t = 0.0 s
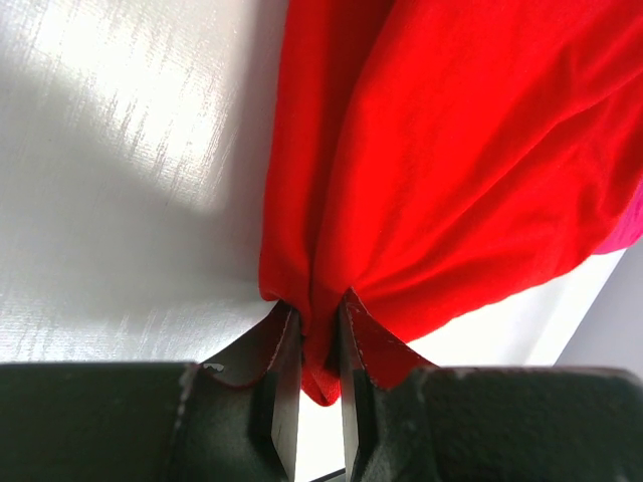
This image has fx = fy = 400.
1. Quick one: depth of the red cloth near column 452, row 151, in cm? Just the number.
15.6
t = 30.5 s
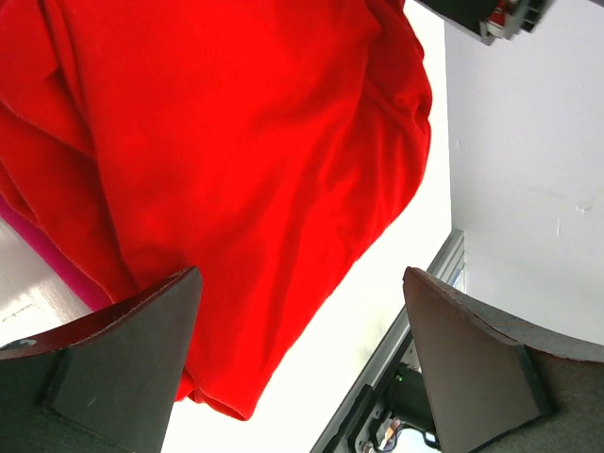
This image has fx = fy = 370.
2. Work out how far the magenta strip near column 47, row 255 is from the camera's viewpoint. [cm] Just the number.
14.5
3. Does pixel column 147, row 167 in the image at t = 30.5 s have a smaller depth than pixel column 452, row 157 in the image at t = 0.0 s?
Yes
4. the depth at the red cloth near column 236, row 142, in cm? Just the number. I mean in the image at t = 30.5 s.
16.3
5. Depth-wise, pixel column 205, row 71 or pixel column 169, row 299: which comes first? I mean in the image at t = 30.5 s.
pixel column 169, row 299
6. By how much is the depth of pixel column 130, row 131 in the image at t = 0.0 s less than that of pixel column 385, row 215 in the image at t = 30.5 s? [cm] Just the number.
17.0
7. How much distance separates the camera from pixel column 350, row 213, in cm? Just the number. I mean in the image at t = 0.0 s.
12.7
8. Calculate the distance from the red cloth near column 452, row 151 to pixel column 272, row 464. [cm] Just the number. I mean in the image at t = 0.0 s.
12.9
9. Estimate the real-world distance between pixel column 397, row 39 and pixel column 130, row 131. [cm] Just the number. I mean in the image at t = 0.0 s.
8.0
